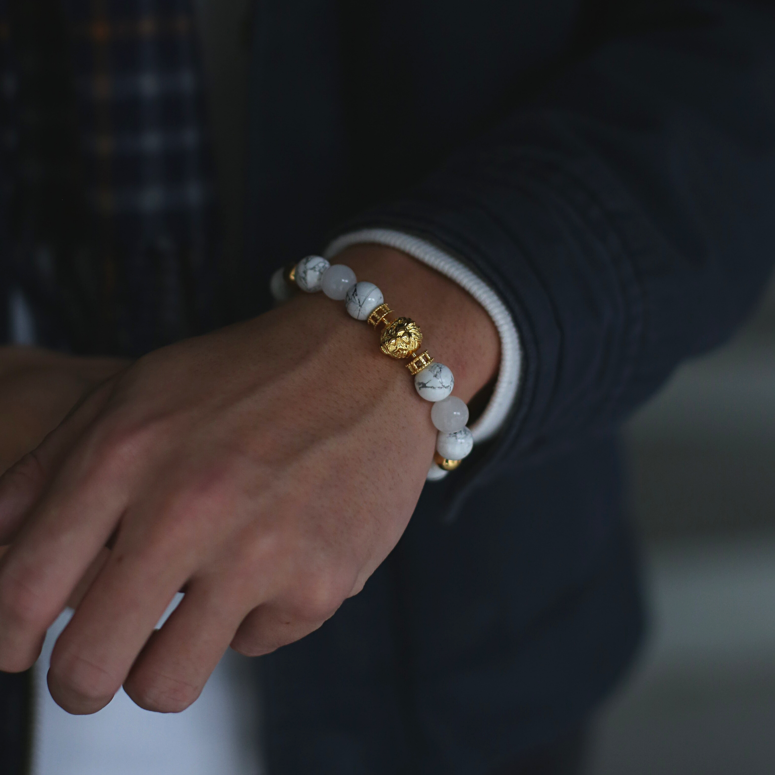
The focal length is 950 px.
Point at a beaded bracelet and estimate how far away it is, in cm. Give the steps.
Location: (391, 346)
Edge pixels: (308, 256), (472, 448)
Size in the image = √((472 − 308)² + (448 − 256)²) = 253 px
Actual size ≈ 6.4 cm
Distance = focal length × actual size ÷ size in the image = 950 × 6.4 ÷ 253 = 24.0 cm
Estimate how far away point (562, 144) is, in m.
0.275
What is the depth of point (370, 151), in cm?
33.3
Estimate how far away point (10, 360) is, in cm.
27.1
